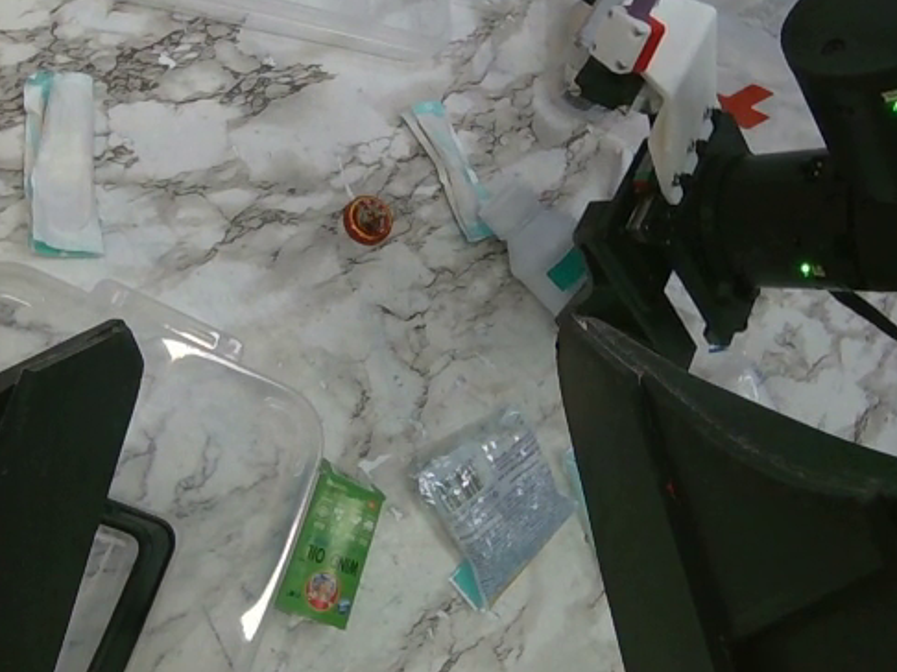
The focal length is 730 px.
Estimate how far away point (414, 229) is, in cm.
39.8
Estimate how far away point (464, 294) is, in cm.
39.9
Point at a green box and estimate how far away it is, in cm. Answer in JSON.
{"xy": [320, 586], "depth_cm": 29.5}
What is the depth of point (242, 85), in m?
0.38
